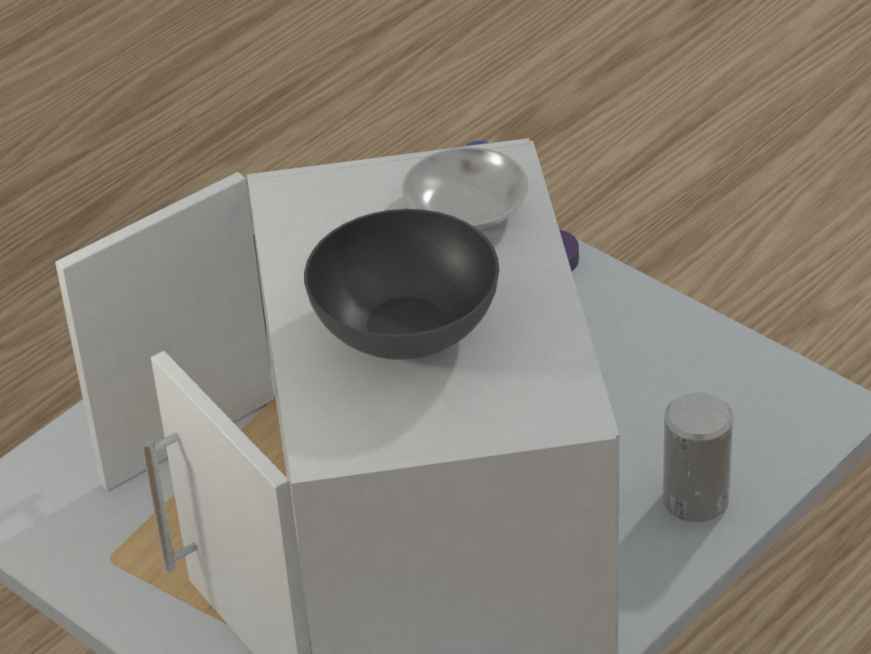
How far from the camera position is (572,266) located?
265.1cm

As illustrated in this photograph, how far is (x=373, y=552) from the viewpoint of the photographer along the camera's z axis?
208.2 cm

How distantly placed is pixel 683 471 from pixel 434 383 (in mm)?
342

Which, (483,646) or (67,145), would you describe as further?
(67,145)

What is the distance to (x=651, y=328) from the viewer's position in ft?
8.47

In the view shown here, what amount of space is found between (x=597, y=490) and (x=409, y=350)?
0.20 m

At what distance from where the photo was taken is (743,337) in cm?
256.3

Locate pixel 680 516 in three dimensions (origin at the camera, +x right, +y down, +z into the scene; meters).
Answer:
(0.241, 0.187, 2.362)

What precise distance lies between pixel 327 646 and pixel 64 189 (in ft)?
5.80

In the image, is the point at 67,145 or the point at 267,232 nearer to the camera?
the point at 267,232

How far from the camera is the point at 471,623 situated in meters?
2.16

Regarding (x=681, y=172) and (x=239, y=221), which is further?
(x=681, y=172)

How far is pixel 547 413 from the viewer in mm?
2060

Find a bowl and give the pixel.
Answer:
(467, 185)

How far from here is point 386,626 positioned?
84.57 inches

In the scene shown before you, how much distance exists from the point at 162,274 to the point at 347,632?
1.354 ft

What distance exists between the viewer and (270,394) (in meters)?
2.52

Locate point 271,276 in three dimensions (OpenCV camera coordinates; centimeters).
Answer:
(-15.1, -4.7, 221.2)
